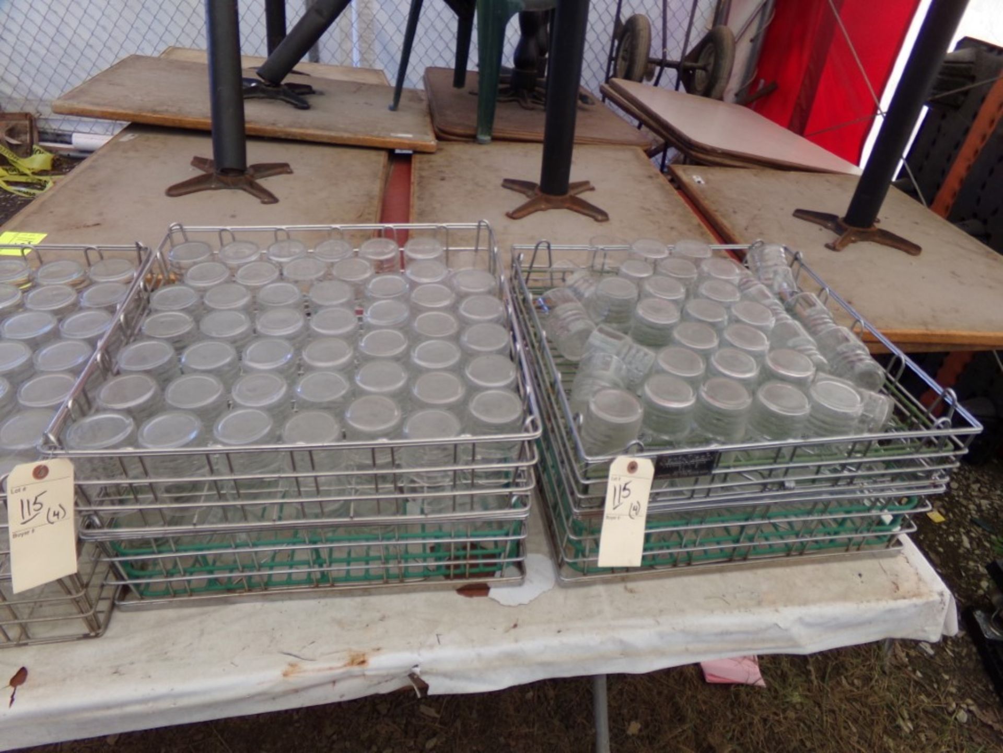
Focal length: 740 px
The 3D distance between the rusted metal base at (x=855, y=233) and the cream auction tag at (x=41, y=523) comes to 1780 millimeters.
Based on the photo, the length of the cream auction tag at (x=41, y=523) is estimated at 119 millimeters.
The width across the cream auction tag at (x=41, y=523) works out to 64 millimeters.
